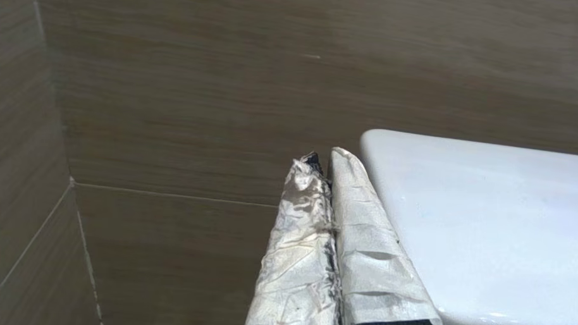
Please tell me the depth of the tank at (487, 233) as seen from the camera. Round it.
I'd estimate 0.24 meters.
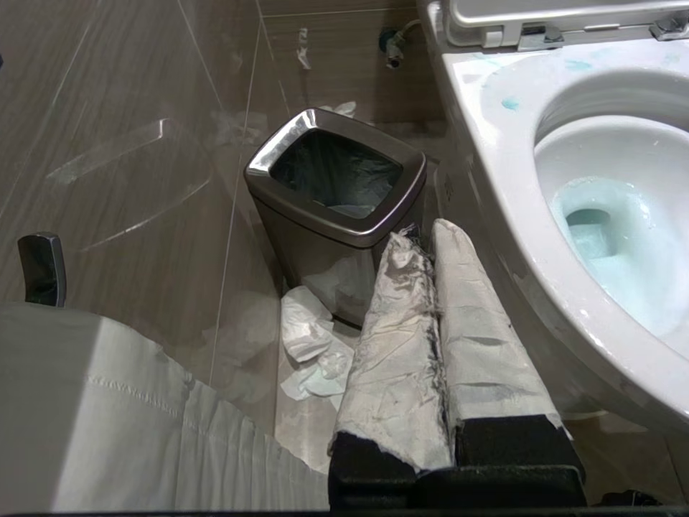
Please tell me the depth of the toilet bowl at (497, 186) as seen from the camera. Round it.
I'd estimate 0.45 meters.
